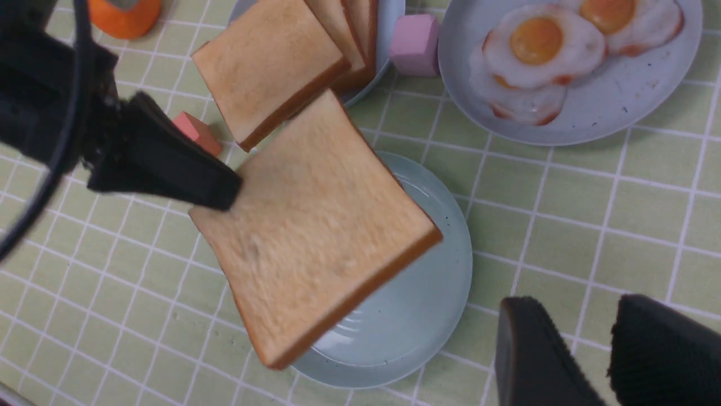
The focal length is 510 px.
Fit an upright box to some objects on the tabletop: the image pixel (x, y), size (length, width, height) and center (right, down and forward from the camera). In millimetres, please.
- pink cube: [413, 47]; [39, 36, 38]; [50, -128, 431] mm

